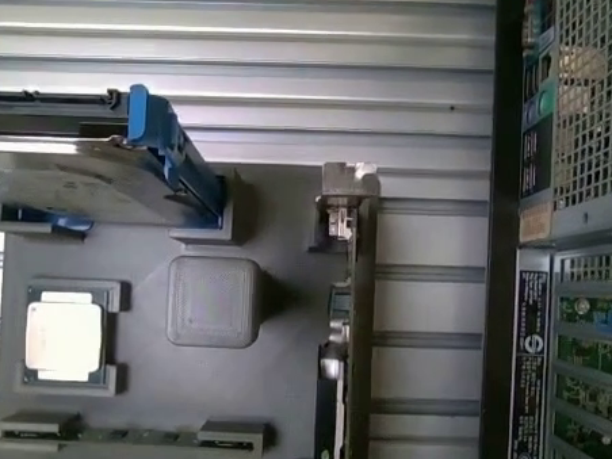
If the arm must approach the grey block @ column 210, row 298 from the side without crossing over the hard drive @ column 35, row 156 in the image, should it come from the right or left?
right

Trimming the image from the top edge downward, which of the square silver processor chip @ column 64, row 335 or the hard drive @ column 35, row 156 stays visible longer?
the square silver processor chip

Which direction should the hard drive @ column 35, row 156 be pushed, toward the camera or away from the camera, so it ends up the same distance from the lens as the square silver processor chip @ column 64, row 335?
away from the camera

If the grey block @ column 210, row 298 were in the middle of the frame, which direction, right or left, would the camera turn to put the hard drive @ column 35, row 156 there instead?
left

